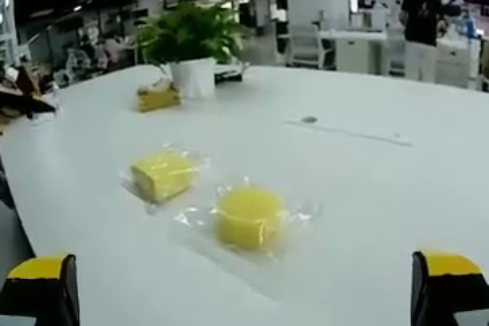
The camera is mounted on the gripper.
When the potted plant and the yellow silicone block near (248, 210) are compared by camera distance, the farther is the potted plant.
The breadth of the yellow silicone block near (248, 210) is about 7.3cm.
